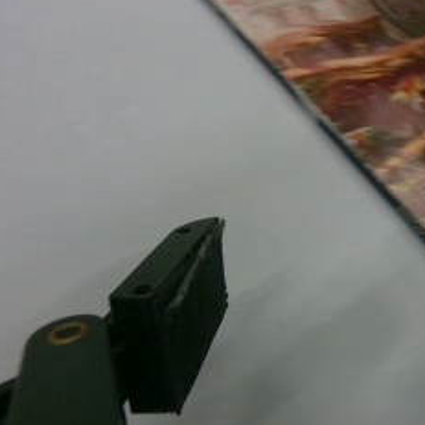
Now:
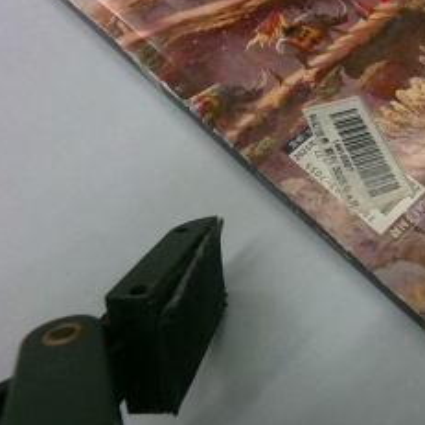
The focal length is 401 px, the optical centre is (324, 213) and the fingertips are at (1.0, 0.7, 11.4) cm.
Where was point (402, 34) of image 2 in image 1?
out of view
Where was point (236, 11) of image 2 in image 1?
[381, 68]
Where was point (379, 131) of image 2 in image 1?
out of view
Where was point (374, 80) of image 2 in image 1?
out of view
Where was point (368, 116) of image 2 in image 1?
out of view
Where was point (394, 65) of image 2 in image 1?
out of view
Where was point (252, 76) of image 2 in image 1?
[397, 126]
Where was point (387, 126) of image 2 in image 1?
out of view
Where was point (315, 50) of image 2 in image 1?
out of view
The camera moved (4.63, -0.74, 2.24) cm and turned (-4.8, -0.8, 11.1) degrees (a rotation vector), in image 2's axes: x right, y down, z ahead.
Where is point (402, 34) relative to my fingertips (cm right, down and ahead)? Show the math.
Same point in image 1: out of view, so can't triangulate
Estimated depth ~ 14.6 cm
Right of the camera = (x - centre x) * depth / focal length = (402 - 324) * 14.6 / 401 = 2.8 cm
Down from the camera = (y - centre y) * depth / focal length = (34 - 213) * 14.6 / 401 = -6.5 cm
From the fingertips = (right, down, depth) - fingertips = (2.8, -6.5, 14.6) - (1.0, 0.7, 11.4) = (1.8, -7.2, 3.2) cm
Between the fingers? no
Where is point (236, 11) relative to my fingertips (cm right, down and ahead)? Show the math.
Same point in image 1: (381, 68)
Lens distortion: small
Without the rotation = (381, 68) rotated by (4.8, 0.8, -11.1) degrees = (355, 19)
Shift in x = 355 - 236 = 119 px
Pixels from centre = 355 - 324 = 31 px
Depth = (focal length * move right - pixels from centre * move ahead) / shift = (401 * 4.63 - 31 * 2.24) / 119 = (1856.63 - 69.44) / 119 = 1787.19 / 119 = 15.0 cm
Right of the camera = (x - centre x) * depth / focal length = (236 - 324) * 15.0 / 401 = -3.3 cm
Down from the camera = (y - centre y) * depth / focal length = (11 - 213) * 15.0 / 401 = -7.6 cm
From the fingertips = (right, down, depth) - fingertips = (-3.3, -7.6, 15.0) - (1.0, 0.7, 11.4) = (-4.3, -8.3, 3.6) cm
Between the fingers? no
